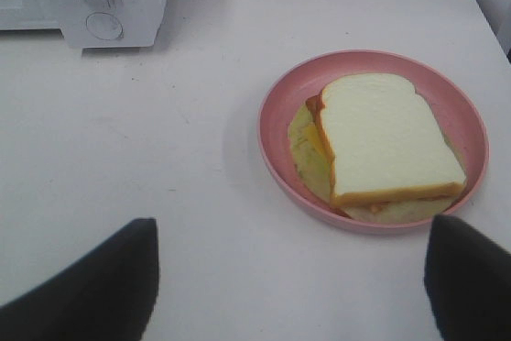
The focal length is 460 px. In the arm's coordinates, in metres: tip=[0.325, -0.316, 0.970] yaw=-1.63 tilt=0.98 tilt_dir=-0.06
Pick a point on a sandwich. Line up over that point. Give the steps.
Sandwich: at (390, 139)
Going straight down, the gripper lands: below the image
Offset right in the image ~ 0.089 m
Offset up in the image ~ 0.171 m
Image right, in the arm's axes = (cos(yaw), sin(yaw)) = (cos(-1.63), sin(-1.63)) = (-0.059, -0.998)
Image up, in the arm's axes = (-sin(yaw), cos(yaw)) = (0.998, -0.059)
Move = offset right * image right + offset up * image up = 0.089 * (-0.059, -0.998) + 0.171 * (0.998, -0.059) = (0.165, -0.099) m
Target = tip + move = (0.325, -0.316) + (0.165, -0.099) = (0.490, -0.415) m
Distance to move = sqrt(0.165**2 + (-0.099)**2) = 0.192 m
Lined up before the move (within 0.02 m)? 0.192 >= 0.02, so no
